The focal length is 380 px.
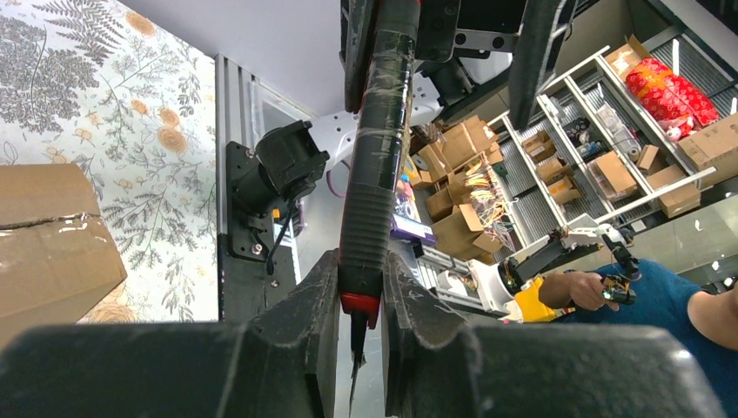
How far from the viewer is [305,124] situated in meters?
0.48

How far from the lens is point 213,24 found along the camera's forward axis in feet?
2.11

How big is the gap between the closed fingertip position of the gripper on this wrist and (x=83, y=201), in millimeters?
227

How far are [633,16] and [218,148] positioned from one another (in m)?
4.43

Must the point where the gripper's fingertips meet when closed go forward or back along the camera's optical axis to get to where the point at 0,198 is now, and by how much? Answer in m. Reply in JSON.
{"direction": "forward", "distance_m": 0.074}

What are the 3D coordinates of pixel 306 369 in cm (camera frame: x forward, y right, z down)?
(5.9, -1.0, 2.5)

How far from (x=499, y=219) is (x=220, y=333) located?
3.48 meters

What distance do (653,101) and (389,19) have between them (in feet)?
12.87

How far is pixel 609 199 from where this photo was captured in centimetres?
321.6

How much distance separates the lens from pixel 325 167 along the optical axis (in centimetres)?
48.9

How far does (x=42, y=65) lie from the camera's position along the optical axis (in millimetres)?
416

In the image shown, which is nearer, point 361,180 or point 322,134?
point 361,180

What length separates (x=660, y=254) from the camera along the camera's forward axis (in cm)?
315.7

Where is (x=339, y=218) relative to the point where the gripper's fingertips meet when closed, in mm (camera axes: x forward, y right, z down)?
(578, -58, -9)

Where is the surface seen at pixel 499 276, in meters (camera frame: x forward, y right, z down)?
(1.085, 0.375, 0.184)

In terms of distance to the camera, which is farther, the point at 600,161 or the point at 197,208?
the point at 600,161

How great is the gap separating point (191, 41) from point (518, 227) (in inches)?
139.30

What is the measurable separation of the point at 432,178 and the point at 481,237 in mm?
883

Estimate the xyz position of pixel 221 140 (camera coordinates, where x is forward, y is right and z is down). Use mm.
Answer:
(578, -231, -112)

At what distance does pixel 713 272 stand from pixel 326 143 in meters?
3.78

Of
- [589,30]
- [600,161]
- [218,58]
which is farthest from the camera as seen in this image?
[589,30]

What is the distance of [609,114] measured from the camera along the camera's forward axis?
3.34 m

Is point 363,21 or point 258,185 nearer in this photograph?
point 363,21

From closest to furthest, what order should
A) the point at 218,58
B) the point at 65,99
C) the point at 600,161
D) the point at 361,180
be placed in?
the point at 361,180, the point at 65,99, the point at 218,58, the point at 600,161

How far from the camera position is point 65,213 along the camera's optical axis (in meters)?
0.24

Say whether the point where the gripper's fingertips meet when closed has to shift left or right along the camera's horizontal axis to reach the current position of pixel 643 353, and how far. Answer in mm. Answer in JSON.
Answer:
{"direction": "right", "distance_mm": 26}

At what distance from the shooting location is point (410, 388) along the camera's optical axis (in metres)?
0.06
